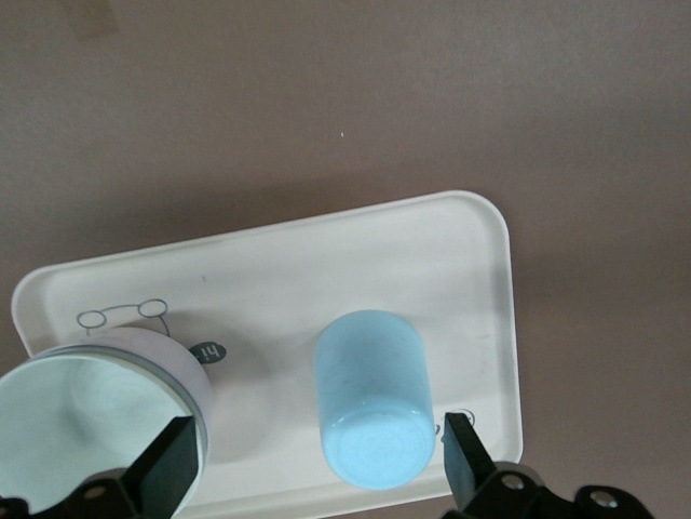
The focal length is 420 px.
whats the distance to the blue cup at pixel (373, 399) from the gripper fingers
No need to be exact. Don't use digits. four centimetres
